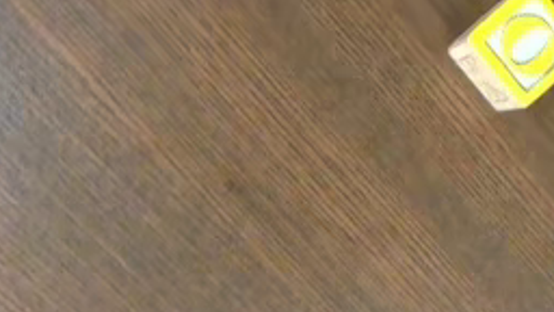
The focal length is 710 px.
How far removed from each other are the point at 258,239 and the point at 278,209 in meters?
0.013

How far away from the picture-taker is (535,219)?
25.1cm

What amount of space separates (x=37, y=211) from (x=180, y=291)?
0.055 metres

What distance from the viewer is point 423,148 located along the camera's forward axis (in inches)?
9.90

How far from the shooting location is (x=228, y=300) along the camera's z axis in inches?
10.03

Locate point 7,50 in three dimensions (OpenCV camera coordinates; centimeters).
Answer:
(-8.8, -3.5, 25.5)

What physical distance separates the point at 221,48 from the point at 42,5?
0.060 meters

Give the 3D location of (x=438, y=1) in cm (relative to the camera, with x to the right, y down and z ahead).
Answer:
(5.8, -5.6, 25.0)

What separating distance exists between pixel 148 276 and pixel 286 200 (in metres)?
0.055

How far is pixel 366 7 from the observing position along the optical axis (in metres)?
0.251

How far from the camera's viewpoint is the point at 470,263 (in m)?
0.252

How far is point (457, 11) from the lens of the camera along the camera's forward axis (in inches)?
9.84

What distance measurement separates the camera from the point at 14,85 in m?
0.255

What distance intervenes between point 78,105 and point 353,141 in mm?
94

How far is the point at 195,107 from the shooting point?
254 mm

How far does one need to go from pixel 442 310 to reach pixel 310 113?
87 millimetres

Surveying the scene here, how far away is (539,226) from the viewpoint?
0.251 meters

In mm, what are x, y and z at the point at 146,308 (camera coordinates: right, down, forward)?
(-44, 53, 256)
